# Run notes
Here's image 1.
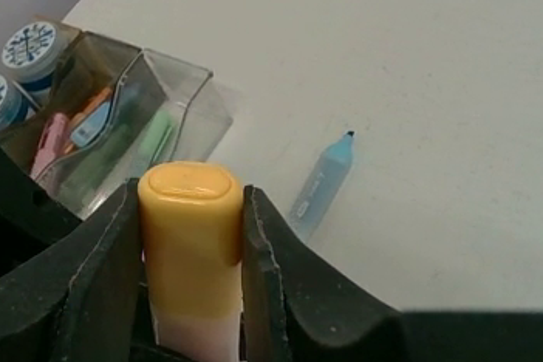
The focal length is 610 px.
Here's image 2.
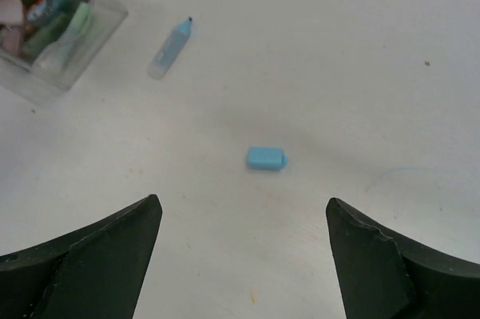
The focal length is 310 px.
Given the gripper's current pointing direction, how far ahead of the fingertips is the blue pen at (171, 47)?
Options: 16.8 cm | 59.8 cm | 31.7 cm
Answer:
31.7 cm
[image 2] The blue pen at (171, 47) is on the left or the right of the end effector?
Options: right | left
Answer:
left
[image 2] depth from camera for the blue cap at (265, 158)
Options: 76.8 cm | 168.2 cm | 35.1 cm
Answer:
35.1 cm
